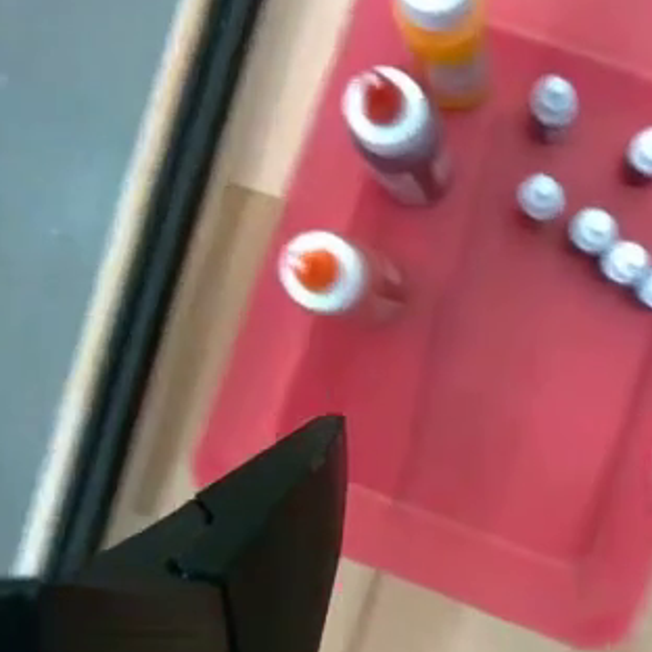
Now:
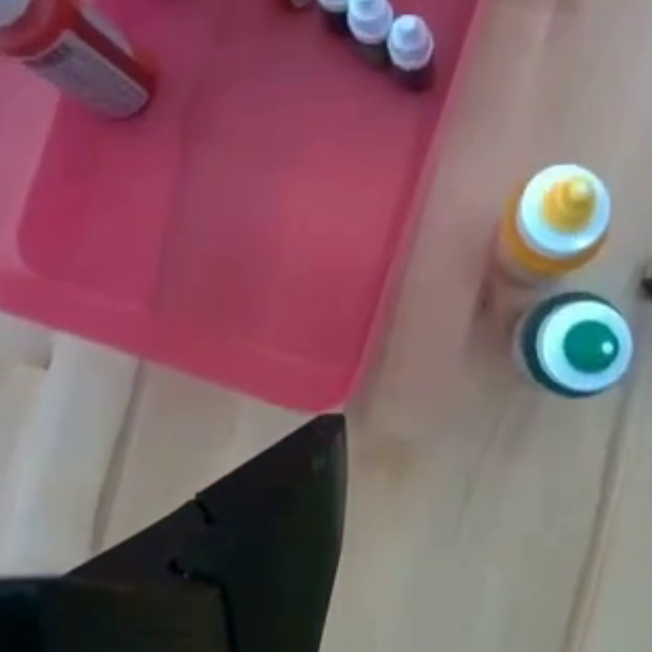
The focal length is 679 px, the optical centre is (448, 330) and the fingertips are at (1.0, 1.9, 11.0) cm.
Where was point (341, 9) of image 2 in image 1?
[598, 254]
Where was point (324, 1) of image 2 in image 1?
[585, 247]
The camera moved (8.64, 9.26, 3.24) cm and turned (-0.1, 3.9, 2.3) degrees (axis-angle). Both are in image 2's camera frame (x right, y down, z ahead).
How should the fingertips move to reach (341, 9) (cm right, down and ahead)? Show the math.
Same point in image 1: (598, 254)
Lens distortion: small
With the camera's turn undone = (598, 254) rotated by (0.1, -3.9, -2.3) degrees = (547, 249)
Disparity in y = 249 - 9 = 240 px
Pixels from centre = 249 - 330 = -81 px
Depth = (focal length · move down - pixels from centre · move ahead) / disparity = (679 · 9.26 - (-81) · 3.24) / 240 = (6287.54 - (-262.44)) / 240 = 6549.98 / 240 = 27.3 cm
Right of the camera = (x - centre x) · depth / focal length = (341 - 448) · 27.3 / 679 = -4.3 cm
Down from the camera = (y - centre y) · depth / focal length = (9 - 330) · 27.3 / 679 = -12.9 cm
From the fingertips = (right, down, depth) - fingertips = (-4.3, -12.9, 27.3) - (1.0, 1.9, 11.0) = (-5.3, -14.8, 16.3) cm
If I closed now, would that point be between the fingertips? no
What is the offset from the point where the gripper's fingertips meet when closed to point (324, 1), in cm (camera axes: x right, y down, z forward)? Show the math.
Same point in image 1: (585, 247)
Lens distortion: small
With the camera's turn undone = (585, 247) rotated by (0.1, -3.9, -2.3) degrees = (534, 242)
Disparity in y = 242 - 1 = 241 px
Pixels from centre = 242 - 330 = -88 px
Depth = (focal length · move down - pixels from centre · move ahead) / disparity = (679 · 9.26 - (-88) · 3.24) / 241 = (6287.54 - (-285.12)) / 241 = 6572.66 / 241 = 27.3 cm
Right of the camera ≈ -5.0 cm
Down from the camera ≈ -13.4 cm
From the fingertips = (right, down, depth) - fingertips = (-5.0, -13.4, 27.3) - (1.0, 1.9, 11.0) = (-6.0, -15.3, 16.3) cm
If I closed now, would that point be between the fingertips? no
